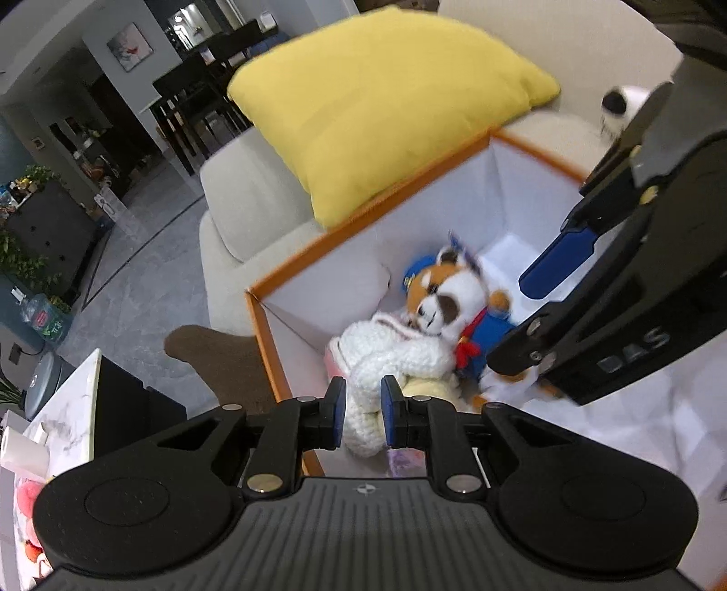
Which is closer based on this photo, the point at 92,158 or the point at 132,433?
the point at 132,433

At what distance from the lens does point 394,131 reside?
0.380 m

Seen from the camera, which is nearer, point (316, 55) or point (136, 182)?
point (316, 55)

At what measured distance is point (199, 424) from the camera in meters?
0.081

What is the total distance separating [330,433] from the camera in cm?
9.3

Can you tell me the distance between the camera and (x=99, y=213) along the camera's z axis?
2871 mm

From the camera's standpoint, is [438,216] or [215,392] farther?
[215,392]

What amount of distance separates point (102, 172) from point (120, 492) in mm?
5389

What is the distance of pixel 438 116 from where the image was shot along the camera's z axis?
38.1 cm

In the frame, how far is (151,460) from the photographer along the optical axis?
0.059 metres

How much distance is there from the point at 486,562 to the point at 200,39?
4.924 meters

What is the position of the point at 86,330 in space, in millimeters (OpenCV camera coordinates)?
(-1824, 183, 1663)

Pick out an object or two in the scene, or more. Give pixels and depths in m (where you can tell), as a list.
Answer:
- white crochet doll (386, 359)
- orange-rimmed box (291, 265): 0.222 m

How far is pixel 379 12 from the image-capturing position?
429 millimetres

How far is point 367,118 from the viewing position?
375 mm

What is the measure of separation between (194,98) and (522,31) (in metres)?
2.672

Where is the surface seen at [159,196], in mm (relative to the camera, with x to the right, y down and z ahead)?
(-1833, -948, 2528)

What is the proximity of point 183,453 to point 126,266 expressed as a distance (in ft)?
7.873
